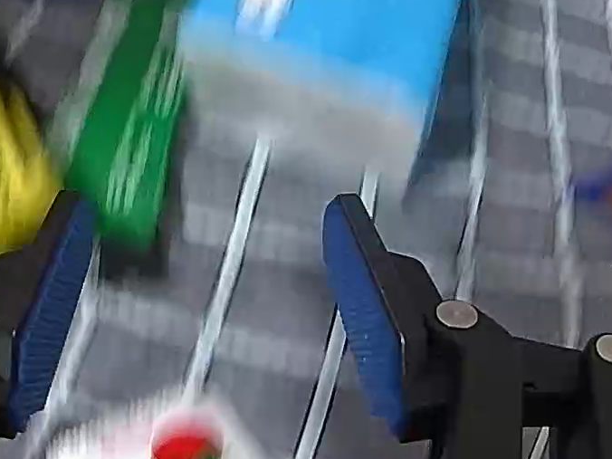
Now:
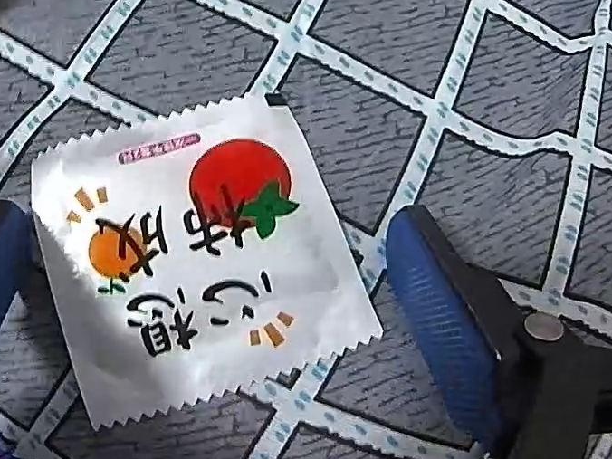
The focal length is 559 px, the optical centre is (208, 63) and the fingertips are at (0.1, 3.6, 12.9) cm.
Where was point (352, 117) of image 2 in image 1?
[262, 390]
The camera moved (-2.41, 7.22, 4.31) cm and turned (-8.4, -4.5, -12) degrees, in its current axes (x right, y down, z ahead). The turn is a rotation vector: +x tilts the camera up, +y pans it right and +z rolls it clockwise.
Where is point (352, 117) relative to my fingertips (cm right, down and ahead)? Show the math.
Match in image 1: (262, 390)
Lens distortion: too large to triangulate
Depth by eye ≈ 12.9 cm
Right of the camera = (x - centre x) · depth / focal length = (352 - 208) · 12.9 / 559 = 3.3 cm
Down from the camera = (y - centre y) · depth / focal length = (117 - 63) · 12.9 / 559 = 1.2 cm
Offset = (right, down, depth) - fingertips = (3.3, 1.2, 12.9) - (0.1, 3.6, 12.9) = (3.2, -2.4, 0.0) cm
Between the fingers? no
